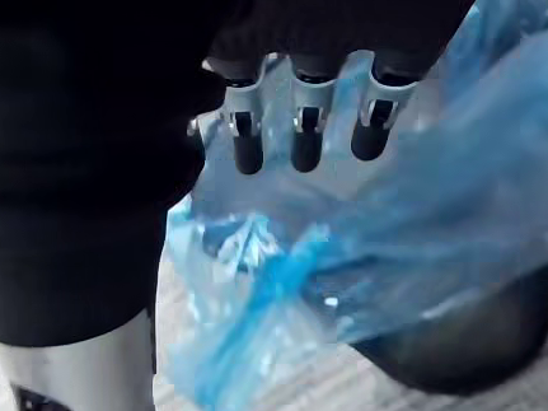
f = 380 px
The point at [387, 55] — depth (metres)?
0.078 m.
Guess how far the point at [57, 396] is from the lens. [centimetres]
8.2 cm.
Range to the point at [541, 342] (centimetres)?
29.5 cm.
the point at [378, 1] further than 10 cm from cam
No.
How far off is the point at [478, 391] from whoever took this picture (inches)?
11.6 in.
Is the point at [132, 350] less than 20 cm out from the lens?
Yes.
